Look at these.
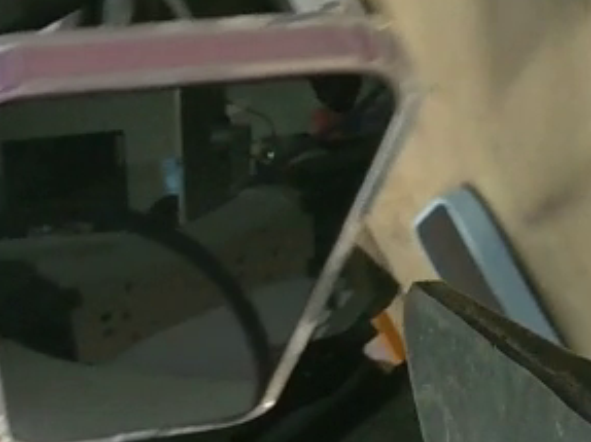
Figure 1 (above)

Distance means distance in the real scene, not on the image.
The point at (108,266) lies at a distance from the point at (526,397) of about 3.1 inches.
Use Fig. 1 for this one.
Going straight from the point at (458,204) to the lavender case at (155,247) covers 9.2 inches.
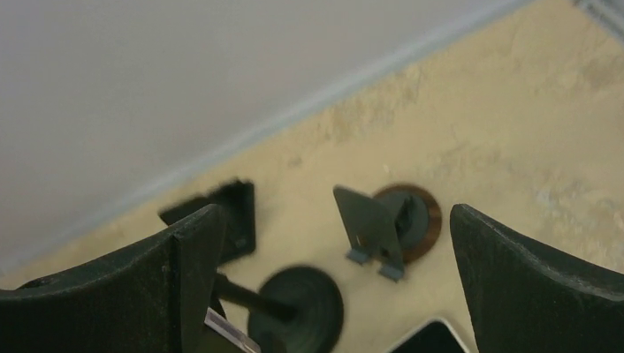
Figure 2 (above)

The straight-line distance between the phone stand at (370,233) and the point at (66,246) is 23.6 inches.
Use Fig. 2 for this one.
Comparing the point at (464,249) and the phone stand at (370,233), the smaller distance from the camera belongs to the point at (464,249).
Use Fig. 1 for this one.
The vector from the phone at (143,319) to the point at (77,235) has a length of 1.4 inches.
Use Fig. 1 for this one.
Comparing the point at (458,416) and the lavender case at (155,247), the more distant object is the lavender case at (155,247).
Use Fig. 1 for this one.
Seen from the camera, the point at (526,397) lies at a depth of 4.3 inches.
